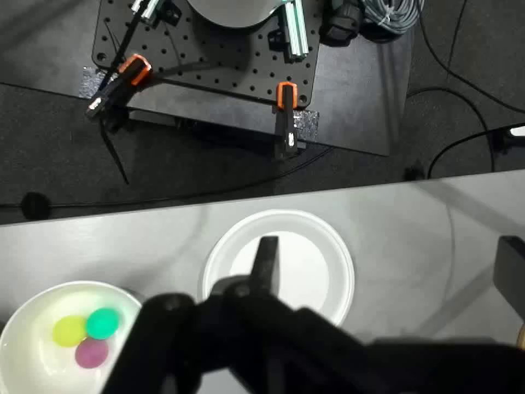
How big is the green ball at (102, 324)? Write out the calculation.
Physical span ≈ 3.7 cm
Opposite edges: (92, 313), (112, 334)
Span in the image = √((112 - 92)² + (334 - 313)²) = 29 px
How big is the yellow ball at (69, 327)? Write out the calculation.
Physical span ≈ 3.9 cm
Opposite edges: (69, 316), (69, 347)
Span in the image = 347 - 316 = 31 px
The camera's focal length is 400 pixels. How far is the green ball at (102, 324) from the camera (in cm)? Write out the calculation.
Depth = focal length × physical span / span in the image = 400 × 3.7 / 29 = 51.0 cm
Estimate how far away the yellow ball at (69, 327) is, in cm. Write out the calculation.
Depth = focal length × physical span / span in the image = 400 × 3.9 / 31 = 50.3 cm
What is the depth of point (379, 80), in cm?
64.2
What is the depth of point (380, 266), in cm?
64.9
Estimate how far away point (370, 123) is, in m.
0.640
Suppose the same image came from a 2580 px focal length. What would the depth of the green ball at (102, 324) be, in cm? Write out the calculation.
Depth = focal length × physical span / span in the image = 2580 × 3.7 / 29 = 329.2 cm
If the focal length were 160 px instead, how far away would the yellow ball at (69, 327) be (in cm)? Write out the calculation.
Depth = focal length × physical span / span in the image = 160 × 3.9 / 31 = 20.1 cm
